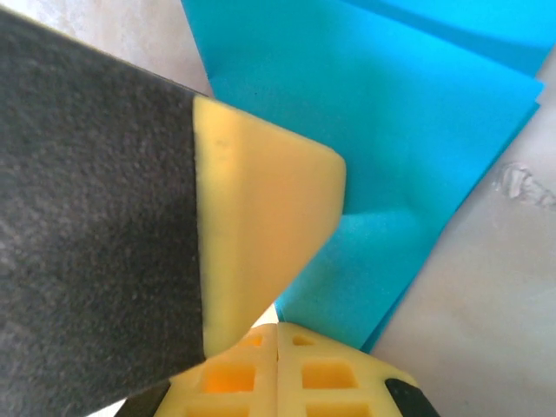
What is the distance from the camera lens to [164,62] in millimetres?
107

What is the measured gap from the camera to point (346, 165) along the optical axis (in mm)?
76

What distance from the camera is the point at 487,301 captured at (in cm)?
6.3

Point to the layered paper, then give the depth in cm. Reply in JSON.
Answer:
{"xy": [391, 130], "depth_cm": 6.9}

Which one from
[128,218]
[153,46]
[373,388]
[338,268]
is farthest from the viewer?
[153,46]

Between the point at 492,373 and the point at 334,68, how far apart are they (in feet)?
0.227

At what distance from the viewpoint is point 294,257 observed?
57 millimetres

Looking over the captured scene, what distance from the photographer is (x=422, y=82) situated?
64mm

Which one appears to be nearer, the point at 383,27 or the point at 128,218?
the point at 128,218

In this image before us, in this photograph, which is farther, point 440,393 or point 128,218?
point 440,393

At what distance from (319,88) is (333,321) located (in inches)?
2.19

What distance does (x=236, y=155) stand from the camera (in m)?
0.038

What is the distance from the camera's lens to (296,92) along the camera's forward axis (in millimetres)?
81

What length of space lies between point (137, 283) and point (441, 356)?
63 millimetres

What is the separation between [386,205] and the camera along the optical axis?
72 millimetres

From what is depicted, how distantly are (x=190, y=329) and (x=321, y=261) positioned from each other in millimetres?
48

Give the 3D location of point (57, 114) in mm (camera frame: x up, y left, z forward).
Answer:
(8, 18, 28)

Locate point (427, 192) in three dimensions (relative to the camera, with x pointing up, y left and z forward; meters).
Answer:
(0.004, -0.029, 0.066)
